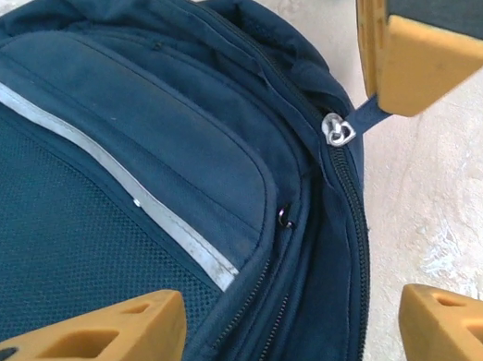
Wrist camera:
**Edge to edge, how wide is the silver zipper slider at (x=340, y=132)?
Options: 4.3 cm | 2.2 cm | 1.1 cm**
1.1 cm

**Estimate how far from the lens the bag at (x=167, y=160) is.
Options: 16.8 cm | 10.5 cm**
16.8 cm

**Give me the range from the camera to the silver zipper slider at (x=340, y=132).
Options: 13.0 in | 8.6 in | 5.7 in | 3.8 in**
5.7 in

